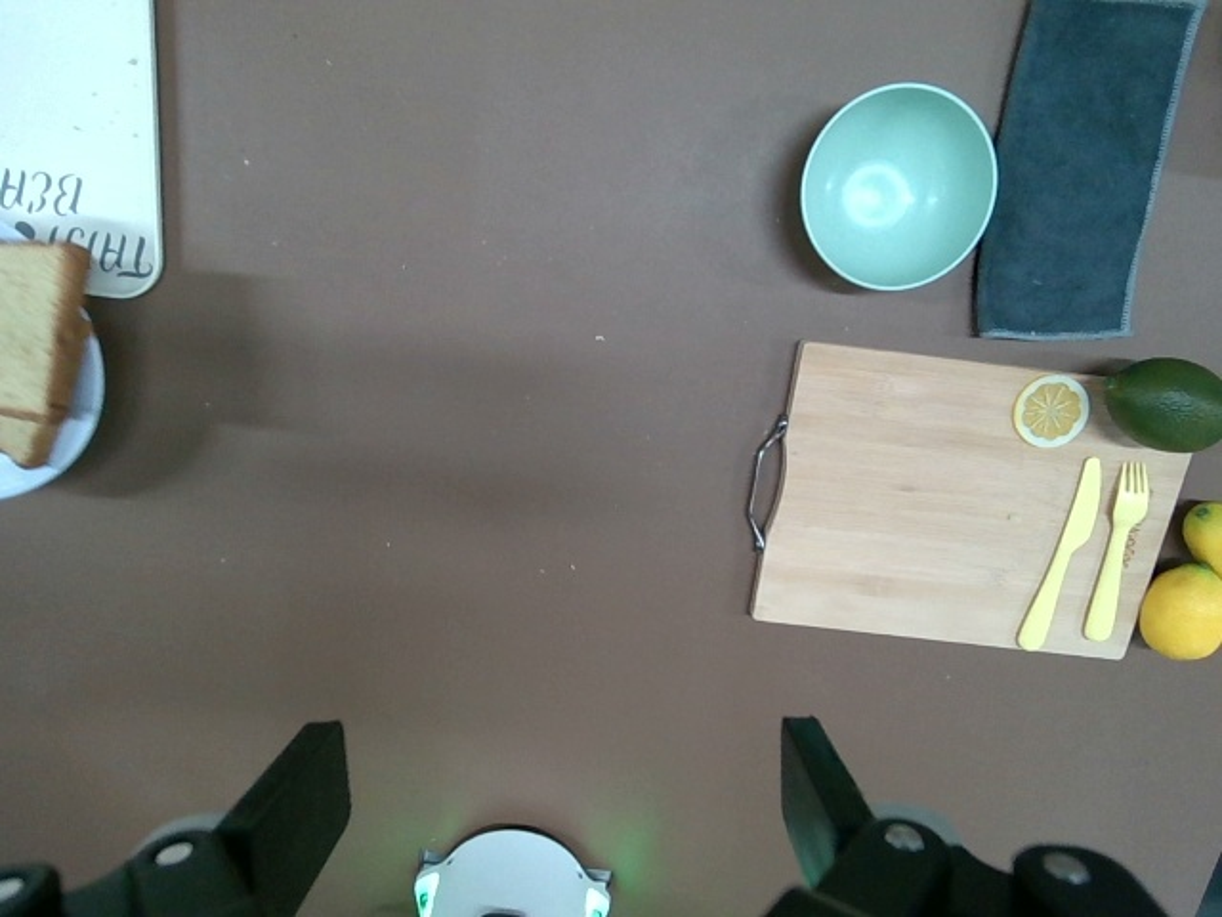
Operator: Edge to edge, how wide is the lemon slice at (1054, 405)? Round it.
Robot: About 6 cm.
